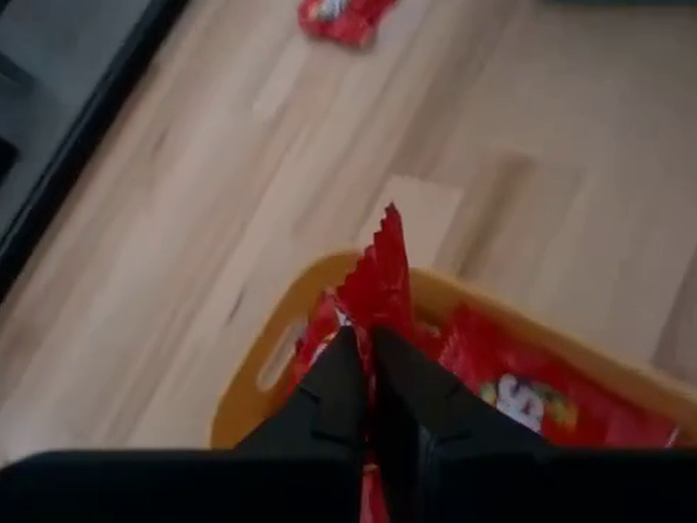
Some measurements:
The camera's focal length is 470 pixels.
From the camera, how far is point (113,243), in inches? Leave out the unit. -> 12.4
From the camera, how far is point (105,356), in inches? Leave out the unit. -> 11.0
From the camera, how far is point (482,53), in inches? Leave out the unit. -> 10.3
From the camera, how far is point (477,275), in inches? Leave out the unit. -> 8.6
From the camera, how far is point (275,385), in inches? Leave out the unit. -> 7.5
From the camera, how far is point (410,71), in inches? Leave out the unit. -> 10.9
